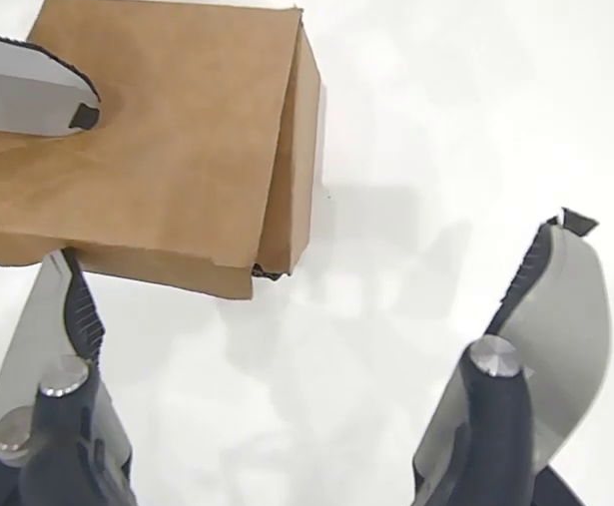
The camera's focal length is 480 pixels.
Could you work out the distance between the carton seen at x=156, y=150 and point x=435, y=387? about 180 millimeters
distance from camera to the carton seen at x=156, y=150? about 120 millimeters
I'm wondering how far point x=507, y=399 is from point x=25, y=156. about 124 millimeters
Is point x=333, y=188 or is point x=221, y=125 the farther one from the camera? point x=333, y=188
how far past point x=25, y=156 is point x=435, y=387, depth-wise about 117 millimeters
